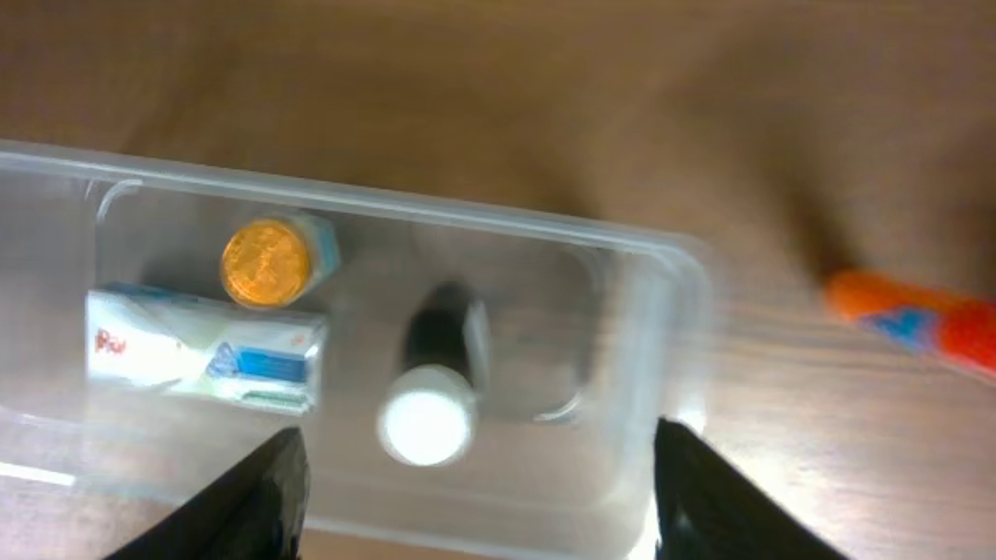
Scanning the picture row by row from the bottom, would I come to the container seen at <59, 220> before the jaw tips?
No
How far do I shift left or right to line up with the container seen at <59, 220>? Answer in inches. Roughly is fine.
9in left
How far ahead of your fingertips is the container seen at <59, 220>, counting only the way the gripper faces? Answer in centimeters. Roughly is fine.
About 21cm
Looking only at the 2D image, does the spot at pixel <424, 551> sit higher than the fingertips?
No
